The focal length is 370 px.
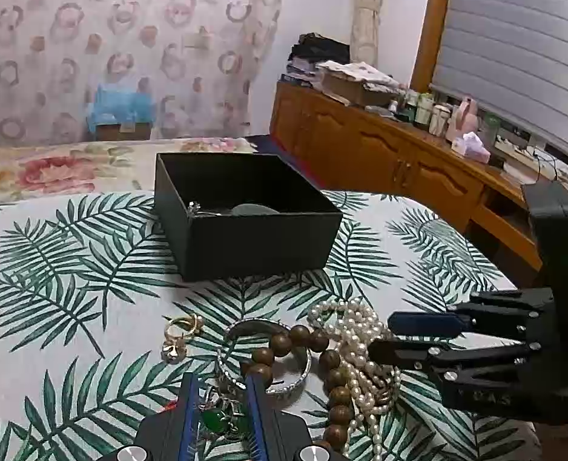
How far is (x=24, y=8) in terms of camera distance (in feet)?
4.367

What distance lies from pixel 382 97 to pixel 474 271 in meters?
1.604

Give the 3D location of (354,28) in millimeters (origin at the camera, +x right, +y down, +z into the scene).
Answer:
(482, -1276, 2075)

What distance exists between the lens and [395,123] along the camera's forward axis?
66.90 inches

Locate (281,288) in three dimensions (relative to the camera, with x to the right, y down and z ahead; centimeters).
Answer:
(-0.2, 4.5, 29.0)

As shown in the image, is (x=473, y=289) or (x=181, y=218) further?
(x=473, y=289)

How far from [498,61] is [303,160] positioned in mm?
1286

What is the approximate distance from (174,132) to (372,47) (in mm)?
1323

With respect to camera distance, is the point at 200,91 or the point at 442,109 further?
the point at 200,91

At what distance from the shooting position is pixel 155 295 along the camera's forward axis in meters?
0.248

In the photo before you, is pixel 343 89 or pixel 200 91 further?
pixel 200 91

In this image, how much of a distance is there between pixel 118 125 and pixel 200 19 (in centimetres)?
78.9

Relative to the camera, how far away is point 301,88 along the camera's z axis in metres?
2.163

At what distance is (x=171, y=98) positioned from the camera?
2.030 metres

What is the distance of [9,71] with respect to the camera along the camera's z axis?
56.91 inches

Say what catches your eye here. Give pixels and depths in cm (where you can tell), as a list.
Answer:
- wooden cabinet (398,152): 159.4 cm
- brown wooden bead bracelet (329,382)
- pearl necklace (363,357)
- black open box (254,235): 26.9 cm
- green-stone pendant (217,420)
- silver bangle (287,385)

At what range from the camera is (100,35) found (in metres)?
1.652

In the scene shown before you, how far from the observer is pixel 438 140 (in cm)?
162.1
